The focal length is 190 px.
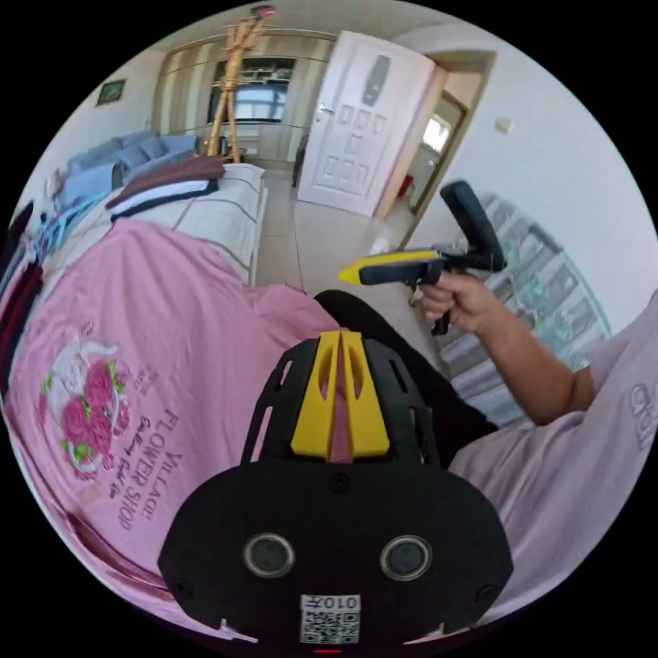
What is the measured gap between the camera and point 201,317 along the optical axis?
22.6 cm

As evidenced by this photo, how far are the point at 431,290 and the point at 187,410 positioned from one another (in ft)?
1.00

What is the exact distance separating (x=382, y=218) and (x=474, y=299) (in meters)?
2.37

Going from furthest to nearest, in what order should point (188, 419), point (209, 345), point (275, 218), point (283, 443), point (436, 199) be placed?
1. point (275, 218)
2. point (436, 199)
3. point (209, 345)
4. point (188, 419)
5. point (283, 443)

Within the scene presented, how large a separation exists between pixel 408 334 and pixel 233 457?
1.25 meters

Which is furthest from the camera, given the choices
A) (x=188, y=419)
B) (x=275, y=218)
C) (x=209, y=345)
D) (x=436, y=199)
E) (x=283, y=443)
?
(x=275, y=218)

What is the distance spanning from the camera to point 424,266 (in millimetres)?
176

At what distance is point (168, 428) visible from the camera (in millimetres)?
142

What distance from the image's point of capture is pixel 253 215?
0.49 meters

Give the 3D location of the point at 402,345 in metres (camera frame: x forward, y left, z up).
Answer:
(0.345, -0.132, -0.015)

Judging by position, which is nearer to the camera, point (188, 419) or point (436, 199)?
point (188, 419)

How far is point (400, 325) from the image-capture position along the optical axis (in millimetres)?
1266

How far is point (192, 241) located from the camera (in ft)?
0.94

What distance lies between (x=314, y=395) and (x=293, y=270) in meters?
1.29

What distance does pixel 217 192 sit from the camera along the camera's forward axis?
400mm

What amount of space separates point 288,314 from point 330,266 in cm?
121.2

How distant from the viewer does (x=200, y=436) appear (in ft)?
0.51

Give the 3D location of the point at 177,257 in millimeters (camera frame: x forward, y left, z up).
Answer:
(255, 268, 138)

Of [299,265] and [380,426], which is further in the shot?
[299,265]

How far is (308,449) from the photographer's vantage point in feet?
0.20

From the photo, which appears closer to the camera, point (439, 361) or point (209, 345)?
point (209, 345)

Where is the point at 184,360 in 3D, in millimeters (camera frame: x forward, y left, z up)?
(188, 174, -28)

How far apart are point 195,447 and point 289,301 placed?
0.23 m
